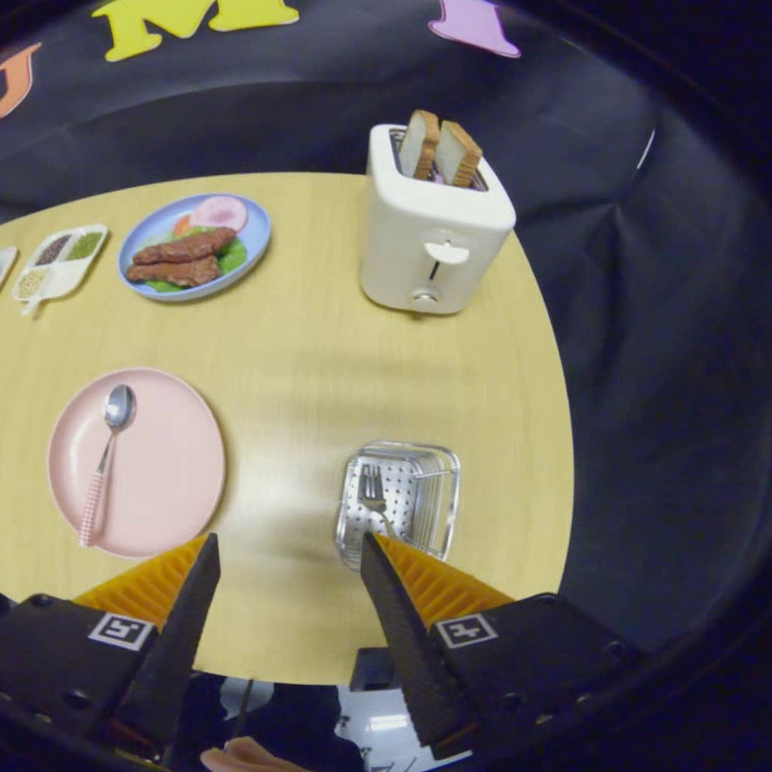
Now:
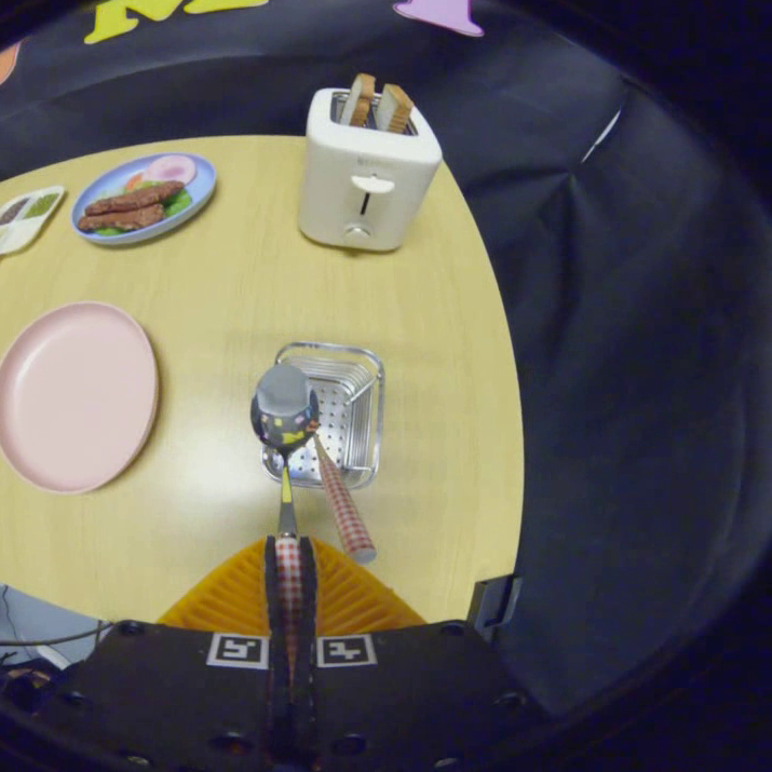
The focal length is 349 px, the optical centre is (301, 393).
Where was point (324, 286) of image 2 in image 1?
[390, 352]
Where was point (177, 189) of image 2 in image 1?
[229, 238]
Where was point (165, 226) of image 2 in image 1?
[222, 283]
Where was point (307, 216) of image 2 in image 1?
[371, 278]
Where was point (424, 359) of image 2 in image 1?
[487, 427]
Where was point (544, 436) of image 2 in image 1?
[589, 475]
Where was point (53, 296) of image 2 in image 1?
[105, 352]
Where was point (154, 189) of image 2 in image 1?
[205, 237]
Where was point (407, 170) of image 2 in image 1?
[481, 235]
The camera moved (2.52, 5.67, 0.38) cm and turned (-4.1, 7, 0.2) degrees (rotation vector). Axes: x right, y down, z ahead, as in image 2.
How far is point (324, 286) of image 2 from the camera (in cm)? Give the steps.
Match in image 1: (390, 352)
Lens distortion: too large to triangulate
Depth by eye ≈ 36.1 cm
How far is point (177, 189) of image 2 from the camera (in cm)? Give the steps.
Match in image 1: (229, 238)
Lens distortion: too large to triangulate
Depth by eye ≈ 35.8 cm
